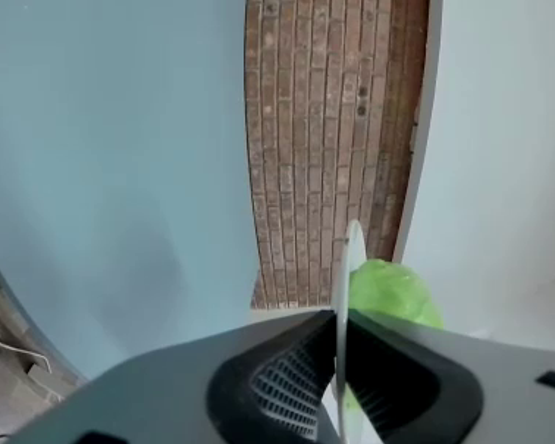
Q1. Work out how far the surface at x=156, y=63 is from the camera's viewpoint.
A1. 28.1 centimetres

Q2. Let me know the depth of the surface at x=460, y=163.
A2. 62.7 centimetres

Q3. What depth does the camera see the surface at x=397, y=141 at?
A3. 74.4 centimetres

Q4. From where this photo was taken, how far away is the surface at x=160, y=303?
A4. 33.1 centimetres

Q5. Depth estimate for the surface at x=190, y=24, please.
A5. 33.0 centimetres

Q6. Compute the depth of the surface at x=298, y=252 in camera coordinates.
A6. 104.0 centimetres

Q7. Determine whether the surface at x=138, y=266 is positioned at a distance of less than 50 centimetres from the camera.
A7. yes

